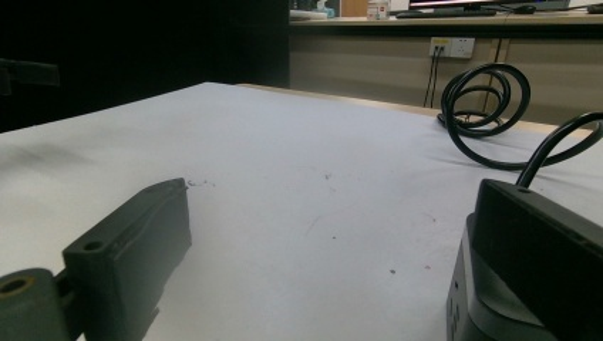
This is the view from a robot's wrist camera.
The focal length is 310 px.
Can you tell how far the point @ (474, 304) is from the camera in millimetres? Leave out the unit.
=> 104
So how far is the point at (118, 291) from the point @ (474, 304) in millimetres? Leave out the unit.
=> 106
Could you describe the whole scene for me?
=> Two dark gripper fingers reach over a mostly bare white table, with a dark box-shaped object by the right finger. A black cable loops across the right side of the table. Behind it are a beige partition with wall outlets and a desk with a few items on top, while the upper left is very dark.
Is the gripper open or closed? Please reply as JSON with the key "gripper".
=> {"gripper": "open"}
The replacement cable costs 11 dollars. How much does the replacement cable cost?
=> 11 dollars
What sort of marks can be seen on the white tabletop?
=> Small dark specks and faint smudges
